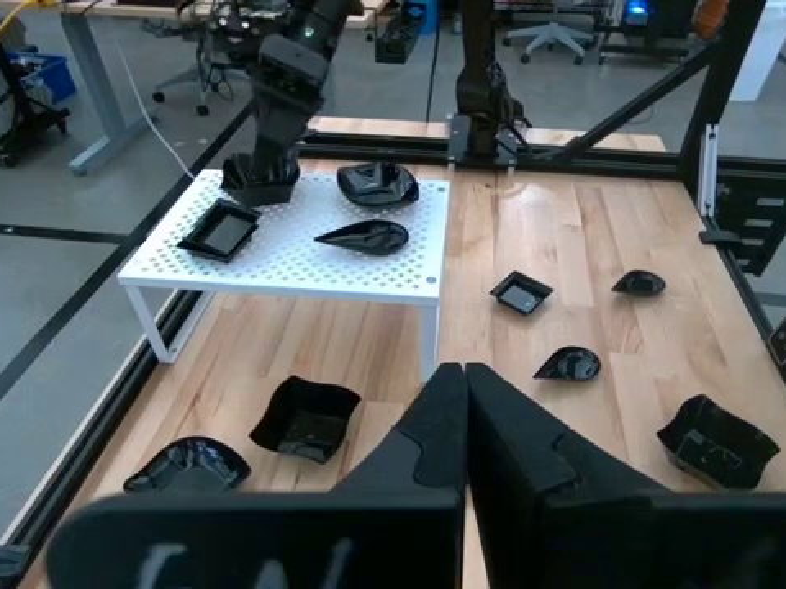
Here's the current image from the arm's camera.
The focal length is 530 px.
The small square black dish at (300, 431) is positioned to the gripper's left.
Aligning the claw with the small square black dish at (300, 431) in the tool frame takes 5 inches to the left and 10 inches down.
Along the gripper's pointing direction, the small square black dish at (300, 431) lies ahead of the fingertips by 14 inches.
